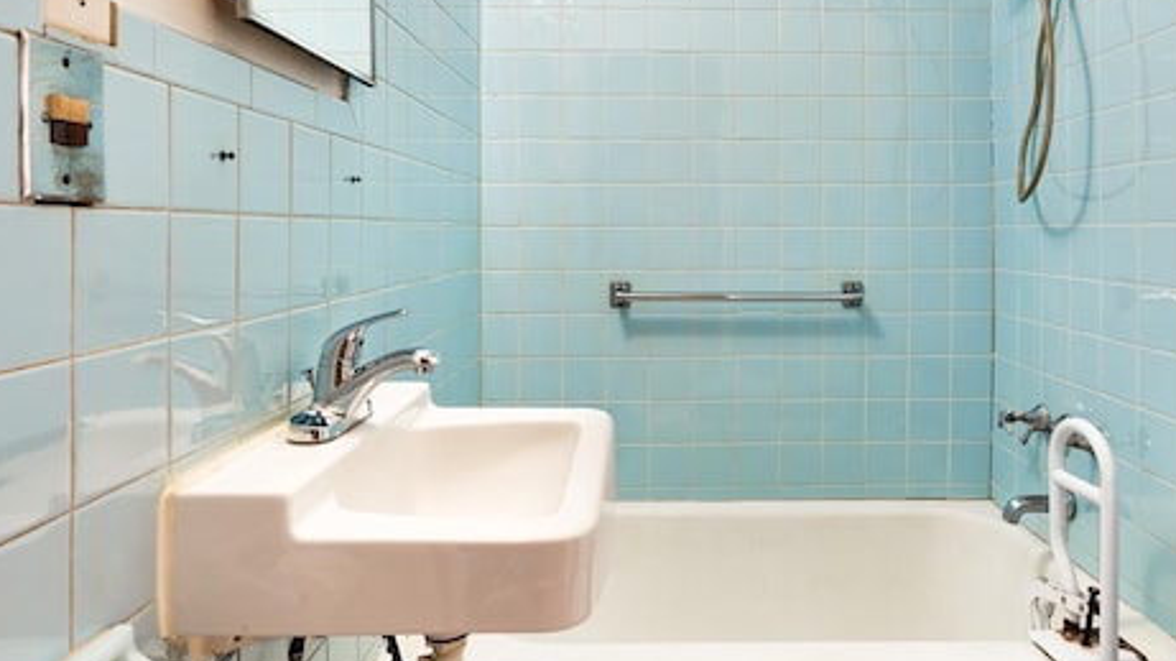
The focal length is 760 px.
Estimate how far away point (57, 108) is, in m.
0.530
